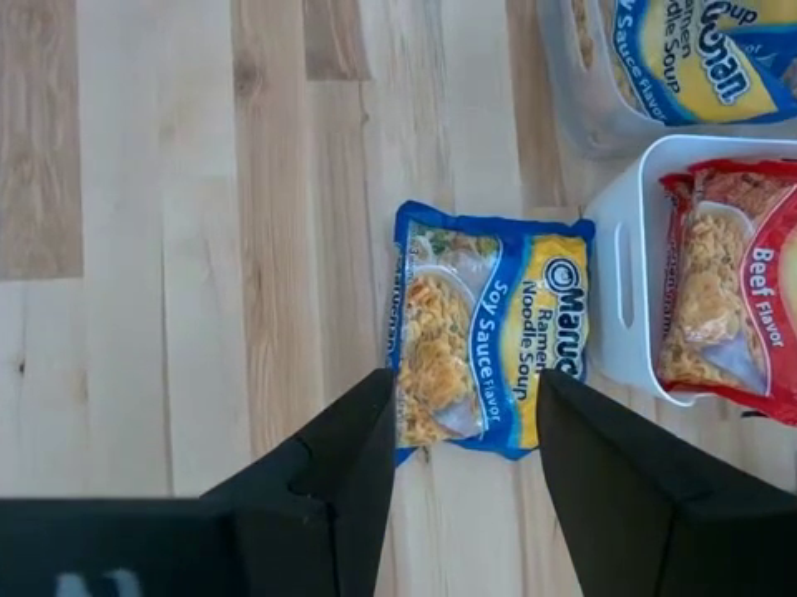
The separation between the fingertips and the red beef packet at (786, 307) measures nine inches.
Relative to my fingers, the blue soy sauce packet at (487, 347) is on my right.
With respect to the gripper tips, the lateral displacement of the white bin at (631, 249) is four inches to the right.
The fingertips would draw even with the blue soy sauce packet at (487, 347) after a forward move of seven inches.
